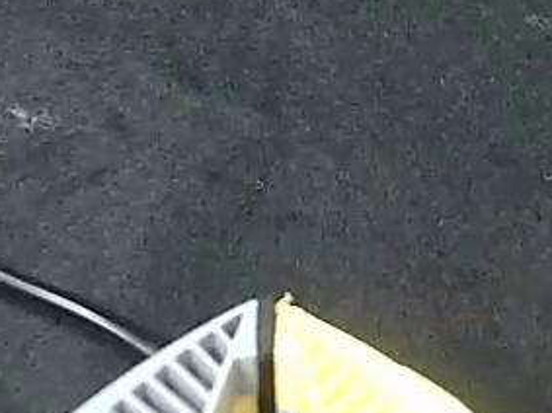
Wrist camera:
The point at 174,106 sits 208 mm from the camera.
From the lens, the point at 10,316 is about 183 mm away.
In this photo, of the point at 166,71 and the point at 174,367, the one closer to the camera is the point at 174,367.
The distance between the camera and the point at 346,293 comes out to 190 mm.
The segment joining the point at 174,367 and the point at 379,205 has a length of 96 mm.
The point at 441,263 sits 195 mm from the camera.
